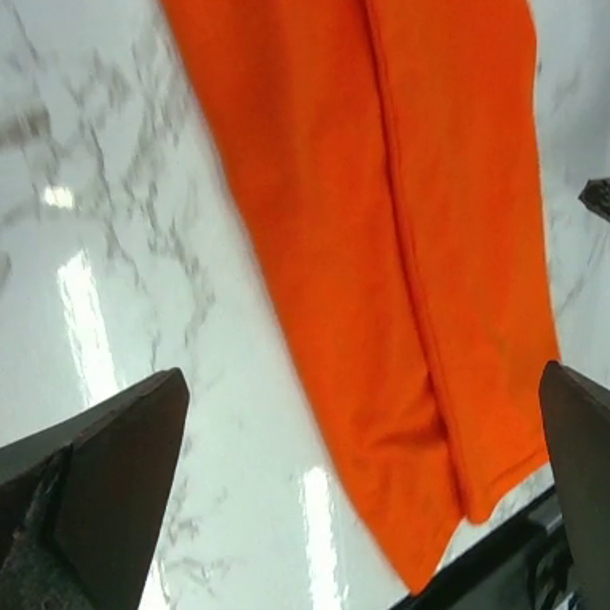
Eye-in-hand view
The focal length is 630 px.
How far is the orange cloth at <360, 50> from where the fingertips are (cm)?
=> approx. 16.9 centimeters
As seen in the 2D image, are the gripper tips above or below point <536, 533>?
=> above
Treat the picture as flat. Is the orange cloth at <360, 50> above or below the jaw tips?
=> above
